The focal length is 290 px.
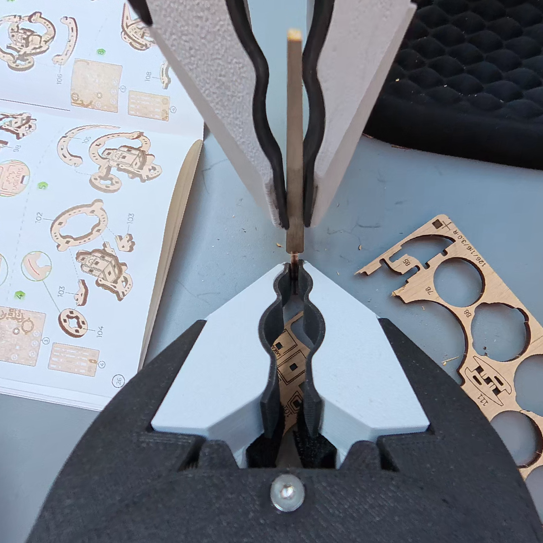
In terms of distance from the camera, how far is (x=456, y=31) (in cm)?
16.9

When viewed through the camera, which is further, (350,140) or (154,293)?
(154,293)

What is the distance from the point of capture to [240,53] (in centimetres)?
7.5

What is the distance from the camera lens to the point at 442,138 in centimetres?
16.0

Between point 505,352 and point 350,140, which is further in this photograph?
point 505,352

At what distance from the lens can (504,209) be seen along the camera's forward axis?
0.156m

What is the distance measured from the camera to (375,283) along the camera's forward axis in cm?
15.0

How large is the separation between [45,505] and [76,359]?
10.8 centimetres

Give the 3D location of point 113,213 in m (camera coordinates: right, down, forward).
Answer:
(-0.078, -0.028, 0.155)

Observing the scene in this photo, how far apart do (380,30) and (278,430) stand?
5.81 inches

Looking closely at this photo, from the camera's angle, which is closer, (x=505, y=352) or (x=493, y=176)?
(x=505, y=352)

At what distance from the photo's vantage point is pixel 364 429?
60 millimetres

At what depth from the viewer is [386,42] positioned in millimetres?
73

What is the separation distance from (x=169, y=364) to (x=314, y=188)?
69mm

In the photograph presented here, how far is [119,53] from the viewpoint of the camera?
0.186m

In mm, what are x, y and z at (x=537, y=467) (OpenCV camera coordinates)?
(126, 93, 119)

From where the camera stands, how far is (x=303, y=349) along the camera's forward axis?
0.142m

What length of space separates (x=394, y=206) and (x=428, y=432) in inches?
5.16

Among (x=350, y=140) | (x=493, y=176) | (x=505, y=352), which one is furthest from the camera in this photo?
(x=493, y=176)

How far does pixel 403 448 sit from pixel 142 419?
5.8cm

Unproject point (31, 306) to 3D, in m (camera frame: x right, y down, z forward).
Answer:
(-0.117, 0.019, 0.153)

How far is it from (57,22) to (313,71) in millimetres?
204

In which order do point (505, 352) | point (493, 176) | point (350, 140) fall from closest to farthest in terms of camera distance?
point (350, 140) < point (505, 352) < point (493, 176)
